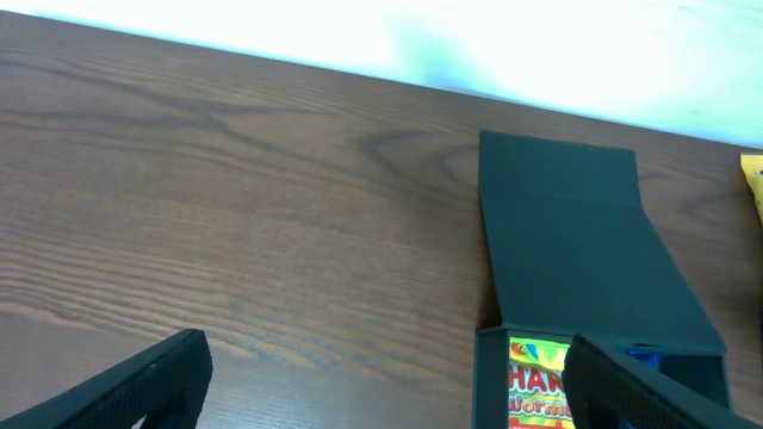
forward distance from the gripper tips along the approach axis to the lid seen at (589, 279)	9.4in.
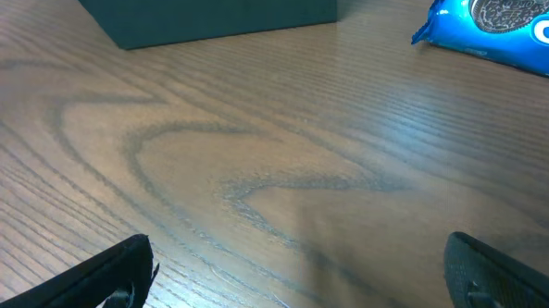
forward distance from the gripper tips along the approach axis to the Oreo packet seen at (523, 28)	5.0in.
